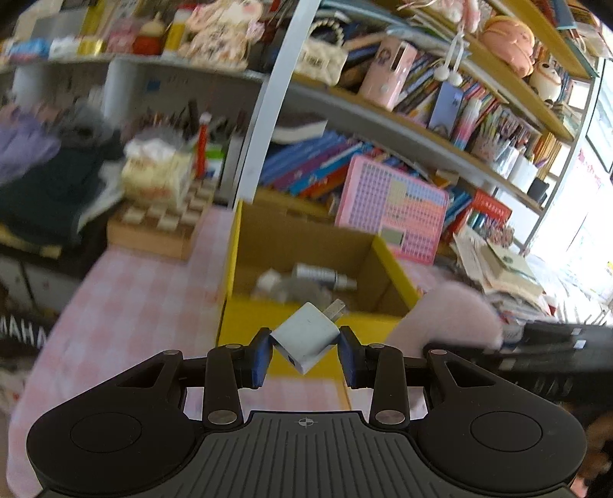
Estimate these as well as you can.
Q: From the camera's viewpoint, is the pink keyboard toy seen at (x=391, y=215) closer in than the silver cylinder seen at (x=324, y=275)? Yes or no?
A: no
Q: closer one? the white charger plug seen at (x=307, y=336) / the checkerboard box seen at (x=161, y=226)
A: The white charger plug.
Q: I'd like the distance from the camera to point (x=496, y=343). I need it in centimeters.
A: I'd say 16.4 cm.
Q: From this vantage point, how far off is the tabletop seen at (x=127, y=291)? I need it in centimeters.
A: About 33.8 cm from the camera.
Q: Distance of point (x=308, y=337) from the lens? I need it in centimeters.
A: The camera is 13.2 cm from point (x=308, y=337).
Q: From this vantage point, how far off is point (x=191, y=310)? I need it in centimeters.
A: Roughly 35.9 cm from the viewpoint.
